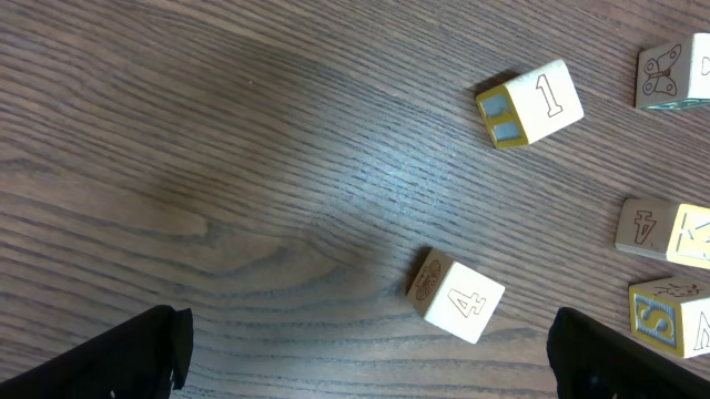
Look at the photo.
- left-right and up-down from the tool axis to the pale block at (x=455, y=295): right 45 millimetres / down 38 millimetres
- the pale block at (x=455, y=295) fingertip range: 82 millimetres
